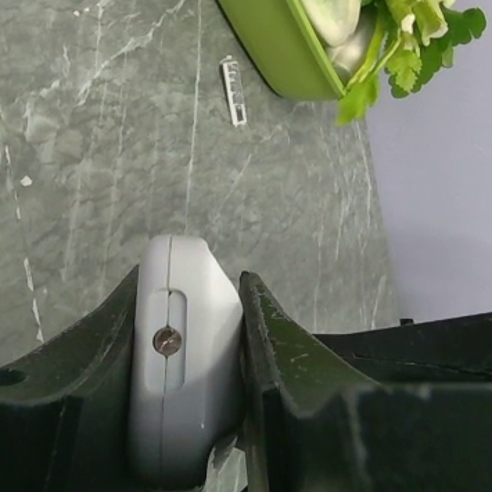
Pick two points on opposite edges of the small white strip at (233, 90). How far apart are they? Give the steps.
Actual size ≈ 6.2 cm
Edges: (227, 56), (241, 125)
Size in pixels = √((241 − 227)² + (125 − 56)²) = 70 px
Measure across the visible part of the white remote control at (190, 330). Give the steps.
Actual size ≈ 4.5 cm
Edges: (180, 488), (196, 238)
Size in pixels = √((196 − 180)² + (488 − 238)²) = 251 px
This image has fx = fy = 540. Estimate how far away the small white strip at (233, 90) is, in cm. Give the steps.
Depth = focal length × actual size / size in pixels = 540 × 6.2 / 70 = 47.8 cm
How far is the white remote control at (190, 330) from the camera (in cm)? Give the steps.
Depth = focal length × actual size / size in pixels = 540 × 4.5 / 251 = 9.7 cm
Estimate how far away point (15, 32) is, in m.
0.306
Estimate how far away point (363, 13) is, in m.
0.512
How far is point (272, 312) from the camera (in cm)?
11.0
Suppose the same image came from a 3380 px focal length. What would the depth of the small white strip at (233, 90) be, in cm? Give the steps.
Depth = focal length × actual size / size in pixels = 3380 × 6.2 / 70 = 299.4 cm
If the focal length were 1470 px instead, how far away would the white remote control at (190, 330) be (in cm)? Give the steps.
Depth = focal length × actual size / size in pixels = 1470 × 4.5 / 251 = 26.4 cm
